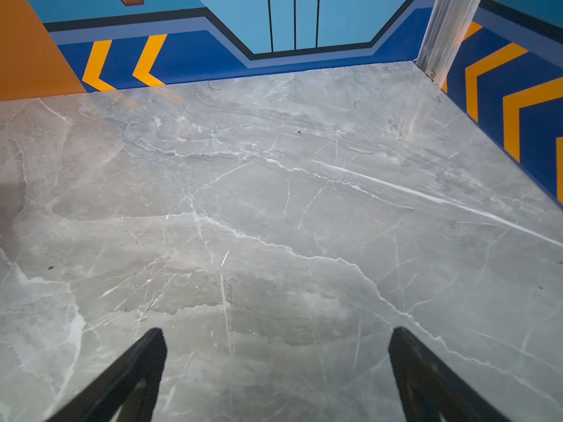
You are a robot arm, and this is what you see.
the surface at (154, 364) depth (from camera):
8.9 centimeters
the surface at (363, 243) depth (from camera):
18.5 centimeters
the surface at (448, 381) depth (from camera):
6.7 centimeters
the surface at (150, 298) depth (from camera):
16.8 centimeters
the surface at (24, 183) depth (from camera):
25.4 centimeters
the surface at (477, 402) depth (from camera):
6.0 centimeters
